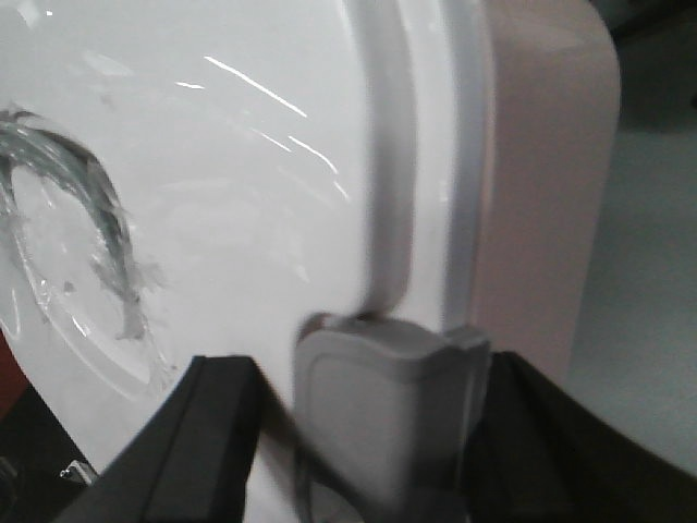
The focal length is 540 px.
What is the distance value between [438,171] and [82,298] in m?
0.139

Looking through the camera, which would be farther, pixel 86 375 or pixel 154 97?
pixel 86 375

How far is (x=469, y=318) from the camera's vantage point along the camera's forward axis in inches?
3.85

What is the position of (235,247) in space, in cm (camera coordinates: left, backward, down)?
(2.4, -11.5, 0.1)

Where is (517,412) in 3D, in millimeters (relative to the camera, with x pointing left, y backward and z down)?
(-28, -90, 28)

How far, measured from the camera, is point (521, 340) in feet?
0.381

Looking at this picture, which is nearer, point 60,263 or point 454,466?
point 454,466

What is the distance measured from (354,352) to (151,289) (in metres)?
0.072

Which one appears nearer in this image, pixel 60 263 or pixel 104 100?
pixel 104 100

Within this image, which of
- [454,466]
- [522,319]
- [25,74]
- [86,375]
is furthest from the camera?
[86,375]

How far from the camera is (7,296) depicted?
267 millimetres

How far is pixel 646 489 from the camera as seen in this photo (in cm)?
6.6

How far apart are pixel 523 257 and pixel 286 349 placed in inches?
1.98

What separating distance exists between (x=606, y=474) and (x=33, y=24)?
0.161m

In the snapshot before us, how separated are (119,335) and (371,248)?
0.105m

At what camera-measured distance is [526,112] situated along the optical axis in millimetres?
95

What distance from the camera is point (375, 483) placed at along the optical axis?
0.308 feet

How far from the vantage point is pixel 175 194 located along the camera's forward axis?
115 mm

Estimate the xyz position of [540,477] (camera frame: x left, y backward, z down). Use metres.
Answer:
(-0.027, -0.077, 0.033)

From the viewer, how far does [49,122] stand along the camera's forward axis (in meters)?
0.152

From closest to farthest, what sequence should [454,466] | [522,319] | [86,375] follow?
[454,466], [522,319], [86,375]

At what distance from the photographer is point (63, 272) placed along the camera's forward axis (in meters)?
0.186

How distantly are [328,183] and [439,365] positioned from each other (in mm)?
35
